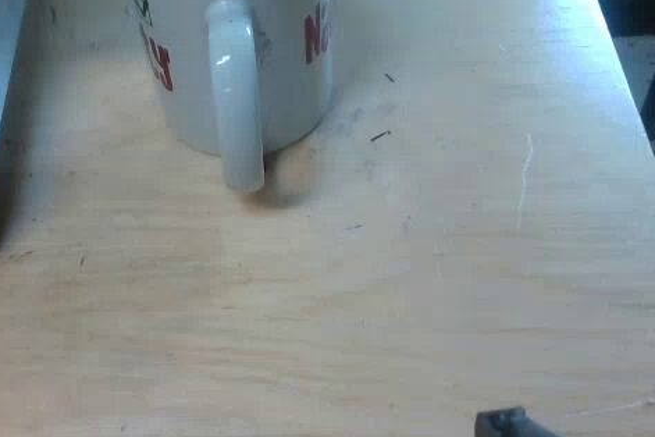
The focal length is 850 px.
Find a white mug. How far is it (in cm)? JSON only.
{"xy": [232, 20], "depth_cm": 30.3}
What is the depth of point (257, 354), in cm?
32.1
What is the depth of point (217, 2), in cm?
30.5
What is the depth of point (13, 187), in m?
0.39
